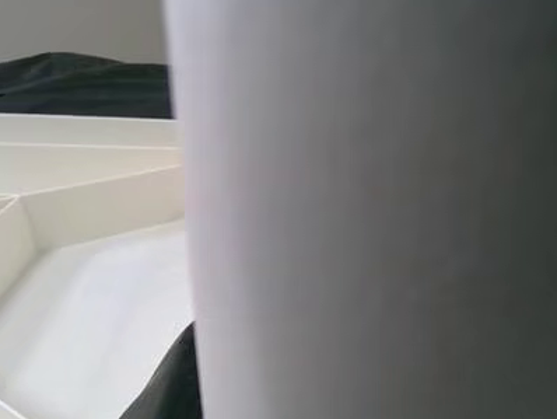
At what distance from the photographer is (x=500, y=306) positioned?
48mm

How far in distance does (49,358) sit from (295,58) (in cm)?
25.8

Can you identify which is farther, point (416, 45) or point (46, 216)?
point (46, 216)

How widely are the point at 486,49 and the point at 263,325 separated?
0.033 meters

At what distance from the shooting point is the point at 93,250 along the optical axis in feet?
1.143

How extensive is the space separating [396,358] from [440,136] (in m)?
0.021

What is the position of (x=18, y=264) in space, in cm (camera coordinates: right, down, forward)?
(-14.7, 3.2, 32.9)

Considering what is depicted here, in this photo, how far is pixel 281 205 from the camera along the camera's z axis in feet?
0.170

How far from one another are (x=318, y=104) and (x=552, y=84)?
0.062ft

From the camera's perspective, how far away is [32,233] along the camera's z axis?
0.342m

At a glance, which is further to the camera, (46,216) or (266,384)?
(46,216)

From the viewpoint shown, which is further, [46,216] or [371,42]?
[46,216]

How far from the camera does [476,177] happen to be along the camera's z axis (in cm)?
4.6

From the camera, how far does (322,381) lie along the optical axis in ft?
0.179

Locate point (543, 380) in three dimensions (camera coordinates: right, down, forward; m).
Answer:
(0.025, 0.016, 0.050)

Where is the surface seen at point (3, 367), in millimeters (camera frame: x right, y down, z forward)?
(-127, 73, 263)

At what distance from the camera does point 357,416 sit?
0.054 meters

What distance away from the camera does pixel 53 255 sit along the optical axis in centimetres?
34.5

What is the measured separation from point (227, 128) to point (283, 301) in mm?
17

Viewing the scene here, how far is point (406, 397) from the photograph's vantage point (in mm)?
52
